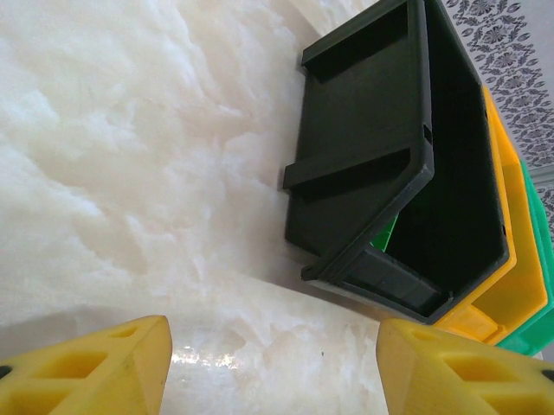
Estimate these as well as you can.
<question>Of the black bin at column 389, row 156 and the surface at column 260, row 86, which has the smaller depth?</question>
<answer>The black bin at column 389, row 156</answer>
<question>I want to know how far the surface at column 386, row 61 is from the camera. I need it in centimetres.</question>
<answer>About 17.2 centimetres</answer>
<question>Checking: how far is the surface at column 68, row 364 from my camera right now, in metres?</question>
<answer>About 0.071 metres</answer>
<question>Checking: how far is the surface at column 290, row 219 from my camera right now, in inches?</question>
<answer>About 7.2 inches</answer>
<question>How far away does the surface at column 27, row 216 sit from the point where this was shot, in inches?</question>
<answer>About 4.0 inches</answer>
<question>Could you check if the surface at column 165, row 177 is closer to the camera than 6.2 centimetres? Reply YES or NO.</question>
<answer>NO</answer>
